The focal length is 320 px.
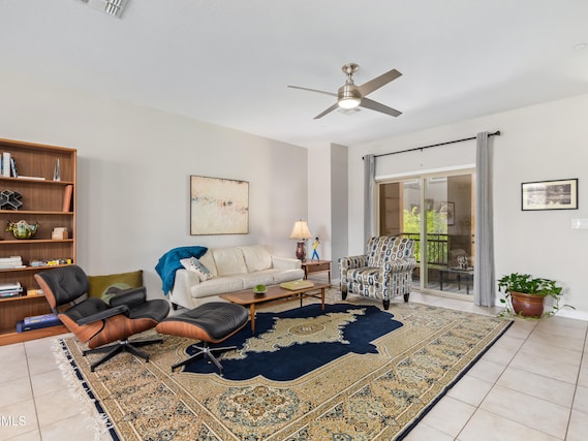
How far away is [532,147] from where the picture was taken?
4.50 metres

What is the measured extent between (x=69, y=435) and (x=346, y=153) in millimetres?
6047

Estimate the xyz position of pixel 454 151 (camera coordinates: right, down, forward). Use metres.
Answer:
(2.59, -1.13, 5.24)

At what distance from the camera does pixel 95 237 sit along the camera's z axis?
12.7 feet

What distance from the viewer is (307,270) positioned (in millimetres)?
5551

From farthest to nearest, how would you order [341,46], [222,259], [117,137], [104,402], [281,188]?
1. [281,188]
2. [222,259]
3. [117,137]
4. [341,46]
5. [104,402]

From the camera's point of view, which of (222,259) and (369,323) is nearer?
(369,323)

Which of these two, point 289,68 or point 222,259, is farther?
point 222,259

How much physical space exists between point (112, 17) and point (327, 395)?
128 inches

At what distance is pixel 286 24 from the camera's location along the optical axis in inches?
100

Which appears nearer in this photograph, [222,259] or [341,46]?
[341,46]

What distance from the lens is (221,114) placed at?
4.59m

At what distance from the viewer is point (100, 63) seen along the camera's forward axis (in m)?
3.12

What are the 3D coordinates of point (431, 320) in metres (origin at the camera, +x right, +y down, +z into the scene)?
(1.69, 1.23, 3.96)

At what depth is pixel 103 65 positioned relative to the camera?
3.17m

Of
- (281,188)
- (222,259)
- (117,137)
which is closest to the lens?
(117,137)

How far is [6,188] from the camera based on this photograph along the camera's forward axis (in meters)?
3.28

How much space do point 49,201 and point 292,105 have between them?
125 inches

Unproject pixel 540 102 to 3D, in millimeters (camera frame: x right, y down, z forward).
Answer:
(3318, -1588, 4387)

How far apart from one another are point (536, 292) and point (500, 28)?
129 inches

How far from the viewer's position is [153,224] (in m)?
4.41

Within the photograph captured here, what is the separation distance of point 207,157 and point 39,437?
3957 millimetres

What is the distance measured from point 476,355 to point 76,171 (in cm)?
466
